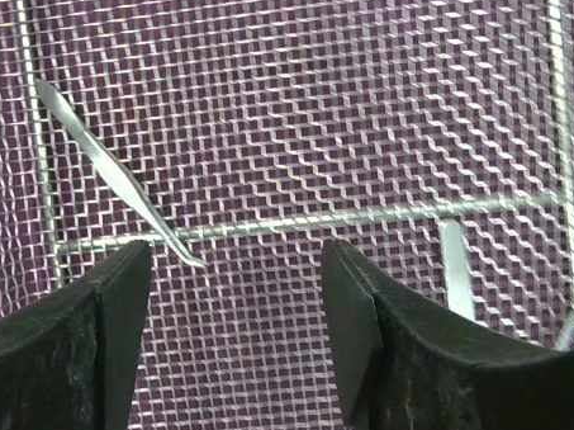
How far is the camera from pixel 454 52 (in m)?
0.192

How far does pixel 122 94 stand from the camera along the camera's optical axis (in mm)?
195

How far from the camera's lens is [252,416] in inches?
8.34

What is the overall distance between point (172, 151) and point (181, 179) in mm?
12

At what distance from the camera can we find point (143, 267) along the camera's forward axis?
139mm

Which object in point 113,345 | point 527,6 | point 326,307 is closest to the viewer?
point 113,345

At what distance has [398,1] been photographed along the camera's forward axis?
7.48 inches

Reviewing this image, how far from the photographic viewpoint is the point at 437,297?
20.5cm

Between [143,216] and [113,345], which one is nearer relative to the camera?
[113,345]

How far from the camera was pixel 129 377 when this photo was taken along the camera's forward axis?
0.408 feet

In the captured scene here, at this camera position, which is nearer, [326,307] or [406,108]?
[326,307]

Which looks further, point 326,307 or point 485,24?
point 485,24

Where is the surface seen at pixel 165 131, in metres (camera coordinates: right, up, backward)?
(-0.049, 0.034, -0.196)

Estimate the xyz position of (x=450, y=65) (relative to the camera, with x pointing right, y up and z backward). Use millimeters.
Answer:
(63, 58, -193)

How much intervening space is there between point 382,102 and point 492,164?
49 millimetres

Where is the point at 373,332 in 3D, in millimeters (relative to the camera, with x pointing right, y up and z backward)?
(15, -21, -91)

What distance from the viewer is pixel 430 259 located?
202 mm

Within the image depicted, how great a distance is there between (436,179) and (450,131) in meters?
0.019

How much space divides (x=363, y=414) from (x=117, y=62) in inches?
6.27

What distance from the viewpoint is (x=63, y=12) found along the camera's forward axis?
19.1 cm

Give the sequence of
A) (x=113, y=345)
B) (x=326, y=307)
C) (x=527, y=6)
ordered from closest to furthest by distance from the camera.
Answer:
(x=113, y=345), (x=326, y=307), (x=527, y=6)

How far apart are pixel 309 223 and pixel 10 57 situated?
0.139 meters

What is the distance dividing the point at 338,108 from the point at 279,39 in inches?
1.40
